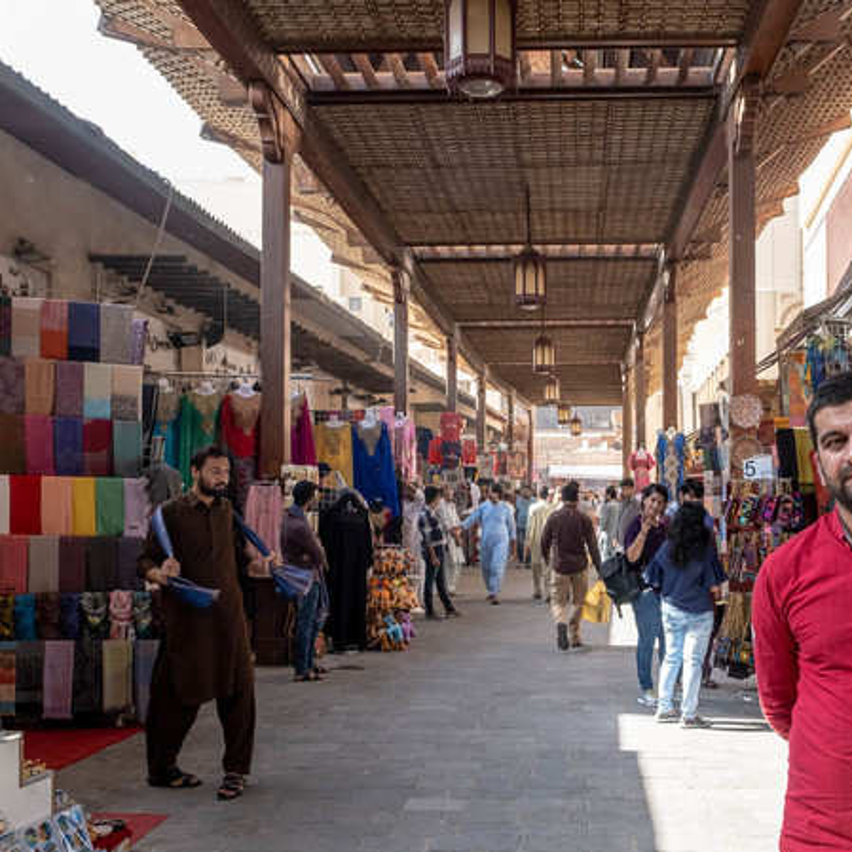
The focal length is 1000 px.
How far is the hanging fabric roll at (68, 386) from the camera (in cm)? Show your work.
Edge pixels: (70, 362), (68, 417)
True size ≈ 35.4 cm
Size in pixels = sqrt((70 - 68)^2 + (417 - 362)^2) = 55 px
Depth = focal length * true size / size in pixels = 1000 * 35.4 / 55 = 643.6 cm
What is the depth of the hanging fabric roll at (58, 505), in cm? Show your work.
Edge pixels: (56, 476), (56, 535)
True size ≈ 37.8 cm
Size in pixels = 535 - 476 = 59 px
Depth = focal length * true size / size in pixels = 1000 * 37.8 / 59 = 640.7 cm
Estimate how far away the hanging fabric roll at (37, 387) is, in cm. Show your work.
Edge pixels: (40, 358), (39, 415)
True size ≈ 36.3 cm
Size in pixels = sqrt((40 - 39)^2 + (415 - 358)^2) = 57 px
Depth = focal length * true size / size in pixels = 1000 * 36.3 / 57 = 636.8 cm
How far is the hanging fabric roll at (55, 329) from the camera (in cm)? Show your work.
Edge pixels: (54, 299), (54, 360)
True size ≈ 38.9 cm
Size in pixels = 360 - 299 = 61 px
Depth = focal length * true size / size in pixels = 1000 * 38.9 / 61 = 637.7 cm
